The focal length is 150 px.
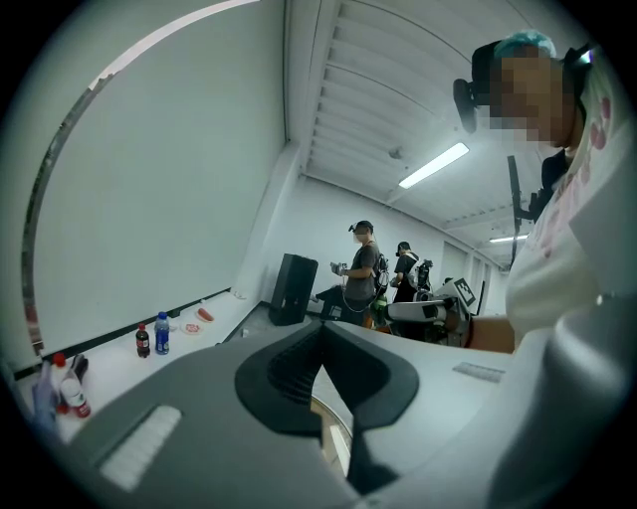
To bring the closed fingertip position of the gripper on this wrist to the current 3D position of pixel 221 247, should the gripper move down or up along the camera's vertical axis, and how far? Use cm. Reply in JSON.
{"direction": "up", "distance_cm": 9.4}

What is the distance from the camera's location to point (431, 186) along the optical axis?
2335 millimetres

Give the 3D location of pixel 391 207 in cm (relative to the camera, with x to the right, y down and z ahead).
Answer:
(165.5, -104.3, 323.6)

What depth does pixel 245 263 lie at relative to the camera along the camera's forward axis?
5.576ft

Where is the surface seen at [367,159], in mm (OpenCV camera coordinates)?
(811, -1594, 2287)

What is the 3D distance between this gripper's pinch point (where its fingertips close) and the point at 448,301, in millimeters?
226

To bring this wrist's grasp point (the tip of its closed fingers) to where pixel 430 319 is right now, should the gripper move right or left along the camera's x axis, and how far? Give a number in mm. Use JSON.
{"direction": "right", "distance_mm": 157}

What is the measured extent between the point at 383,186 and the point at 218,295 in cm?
342.5

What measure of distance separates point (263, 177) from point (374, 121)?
1.597m

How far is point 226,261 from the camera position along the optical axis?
4.215ft

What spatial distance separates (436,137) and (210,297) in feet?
10.690

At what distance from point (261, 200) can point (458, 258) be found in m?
5.462

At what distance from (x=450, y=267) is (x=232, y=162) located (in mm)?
5319

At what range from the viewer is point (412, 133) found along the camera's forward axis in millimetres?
1483

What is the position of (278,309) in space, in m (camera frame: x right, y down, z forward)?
(-0.624, 0.855, 2.086)

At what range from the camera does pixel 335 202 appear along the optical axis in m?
3.082

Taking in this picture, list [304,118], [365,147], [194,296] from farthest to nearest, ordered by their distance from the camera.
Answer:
[365,147], [304,118], [194,296]

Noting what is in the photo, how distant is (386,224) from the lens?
3.260 metres

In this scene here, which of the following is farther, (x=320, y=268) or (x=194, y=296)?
(x=320, y=268)

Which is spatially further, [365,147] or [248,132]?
[365,147]

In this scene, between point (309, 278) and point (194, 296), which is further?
point (309, 278)

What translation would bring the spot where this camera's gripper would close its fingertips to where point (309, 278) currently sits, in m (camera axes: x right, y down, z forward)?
(-0.190, 0.376, 2.235)

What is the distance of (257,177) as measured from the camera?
1407mm

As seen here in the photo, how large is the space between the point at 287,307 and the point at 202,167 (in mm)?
2012

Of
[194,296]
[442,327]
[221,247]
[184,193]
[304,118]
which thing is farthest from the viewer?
[304,118]

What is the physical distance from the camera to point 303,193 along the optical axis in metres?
2.977

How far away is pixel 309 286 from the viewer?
2349mm
